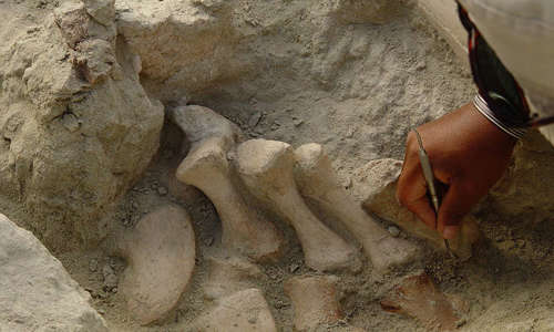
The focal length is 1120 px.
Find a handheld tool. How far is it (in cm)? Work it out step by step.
Pixel: (430, 183)
Endpoints: (416, 130), (450, 255)
Span in the image = sqrt((450 - 416)^2 + (255 - 130)^2) = 130 px
Physical span ≈ 14.5 cm
Depth = focal length * physical span / span in the image = 1120 * 14.5 / 130 = 124.9 cm
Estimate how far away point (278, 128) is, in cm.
138.8
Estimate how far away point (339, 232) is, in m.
1.330
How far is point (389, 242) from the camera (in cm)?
130.7
